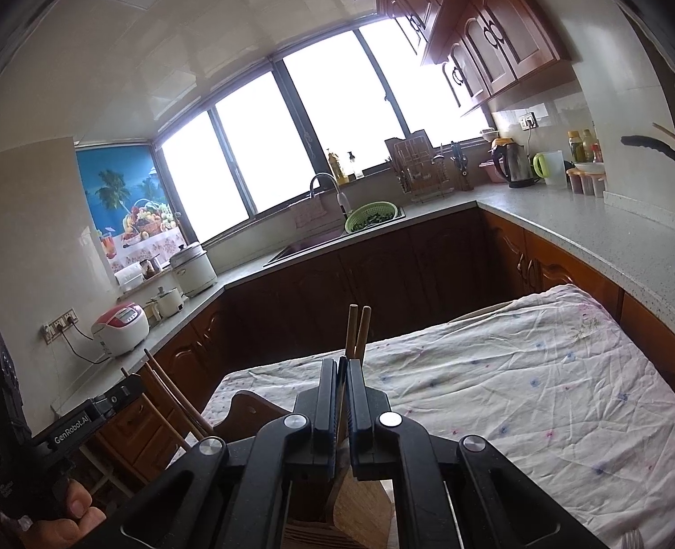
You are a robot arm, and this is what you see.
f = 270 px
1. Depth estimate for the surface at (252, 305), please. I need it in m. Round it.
About 1.5 m.
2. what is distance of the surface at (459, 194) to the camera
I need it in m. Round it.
Estimated at 1.4 m.
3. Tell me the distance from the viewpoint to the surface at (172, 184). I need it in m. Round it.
About 2.1 m.
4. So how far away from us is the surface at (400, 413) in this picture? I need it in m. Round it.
Its depth is about 0.3 m.
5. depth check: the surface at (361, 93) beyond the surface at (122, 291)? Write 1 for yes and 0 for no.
1
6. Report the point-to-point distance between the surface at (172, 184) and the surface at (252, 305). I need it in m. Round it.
It comes to 1.6 m.
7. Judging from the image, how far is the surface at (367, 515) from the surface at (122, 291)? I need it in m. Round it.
It's about 1.8 m.
